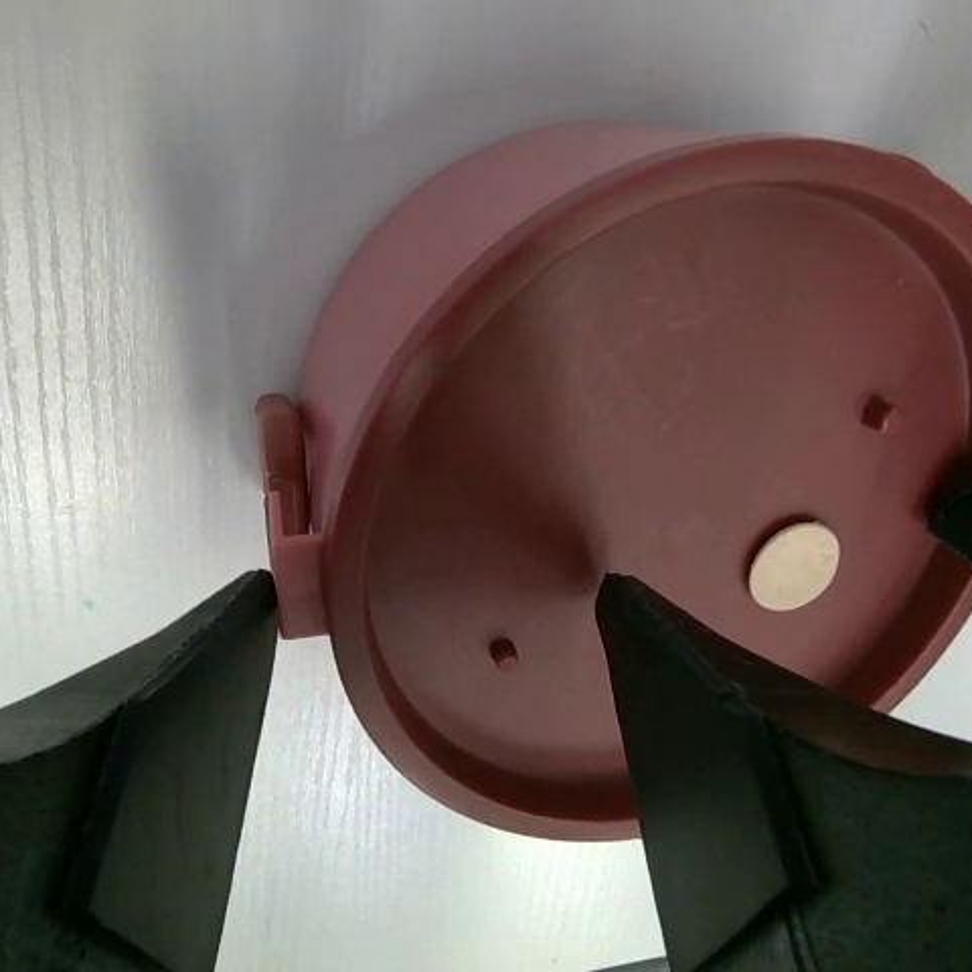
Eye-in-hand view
[request] Which way to the maroon disc lid at pixel [750, 339] from the tool tip, left or right?
[reply] Right
[request] How much farther forward along the gripper's pointing direction is the maroon disc lid at pixel [750, 339] than the fingertips? (in centimeters)
[reply] 3.1 cm
